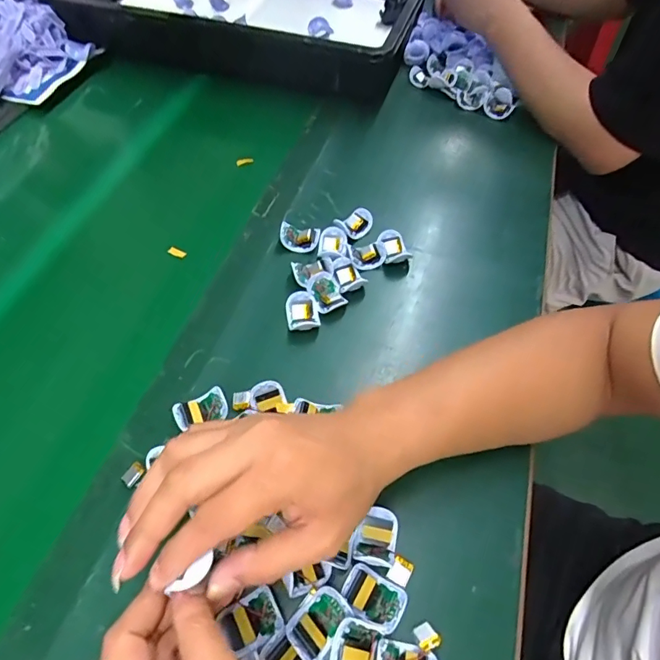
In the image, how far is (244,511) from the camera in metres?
0.233

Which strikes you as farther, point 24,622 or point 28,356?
point 28,356

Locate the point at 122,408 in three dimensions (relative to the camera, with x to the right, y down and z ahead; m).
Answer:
(-0.431, 0.164, 0.946)

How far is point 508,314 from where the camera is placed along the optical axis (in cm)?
47.3

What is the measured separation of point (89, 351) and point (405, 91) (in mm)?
758

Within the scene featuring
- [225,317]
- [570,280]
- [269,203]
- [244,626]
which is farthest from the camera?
[570,280]

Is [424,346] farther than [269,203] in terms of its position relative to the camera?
No

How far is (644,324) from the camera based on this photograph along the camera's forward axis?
1.151 ft

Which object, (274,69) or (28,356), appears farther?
(28,356)

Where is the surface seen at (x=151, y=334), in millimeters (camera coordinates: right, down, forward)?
(-371, 10, 948)

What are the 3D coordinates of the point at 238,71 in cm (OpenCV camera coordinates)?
(-13.5, -38.4, 67.5)

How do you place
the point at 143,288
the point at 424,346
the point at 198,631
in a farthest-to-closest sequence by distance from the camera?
the point at 143,288 > the point at 424,346 > the point at 198,631

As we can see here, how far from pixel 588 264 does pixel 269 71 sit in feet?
1.961

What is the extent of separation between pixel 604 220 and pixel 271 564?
2.465 feet

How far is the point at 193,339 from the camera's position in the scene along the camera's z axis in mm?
443

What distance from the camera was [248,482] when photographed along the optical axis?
0.235 m

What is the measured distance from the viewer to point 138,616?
228 mm

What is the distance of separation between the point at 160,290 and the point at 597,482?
1172 mm

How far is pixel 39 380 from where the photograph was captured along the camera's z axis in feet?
2.869

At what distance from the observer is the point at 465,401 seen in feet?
1.038

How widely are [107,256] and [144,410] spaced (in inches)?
23.56

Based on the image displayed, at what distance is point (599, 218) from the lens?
0.743m

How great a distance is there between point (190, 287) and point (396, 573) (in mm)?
738
